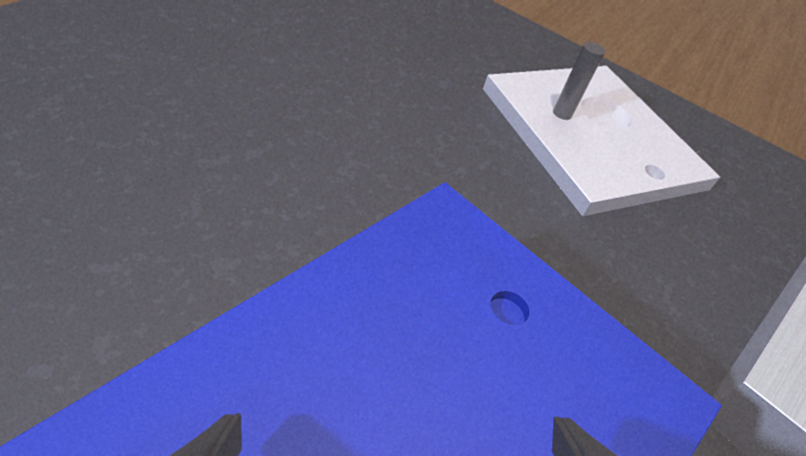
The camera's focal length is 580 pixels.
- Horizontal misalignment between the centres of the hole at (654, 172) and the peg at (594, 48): 2.5 inches
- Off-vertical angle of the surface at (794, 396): 90 deg
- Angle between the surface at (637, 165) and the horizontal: 0 deg
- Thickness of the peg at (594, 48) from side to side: 0.5 inches
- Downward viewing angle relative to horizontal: 46 deg
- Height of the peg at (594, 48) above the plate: 1.8 inches
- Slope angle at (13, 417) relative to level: 0 deg
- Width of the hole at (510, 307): 0.5 inches
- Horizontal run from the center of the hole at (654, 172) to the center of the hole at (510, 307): 7.5 inches
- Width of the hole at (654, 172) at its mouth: 0.5 inches
